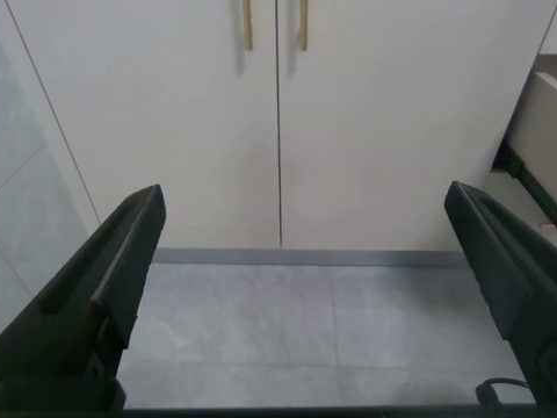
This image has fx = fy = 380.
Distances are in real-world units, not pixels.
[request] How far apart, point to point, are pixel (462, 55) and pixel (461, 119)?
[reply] 10.1 cm
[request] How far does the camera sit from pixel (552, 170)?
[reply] 51.2 cm
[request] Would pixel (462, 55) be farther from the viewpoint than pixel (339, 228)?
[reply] no
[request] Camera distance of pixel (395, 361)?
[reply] 72.3 cm
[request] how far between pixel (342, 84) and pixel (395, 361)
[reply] 51.9 cm
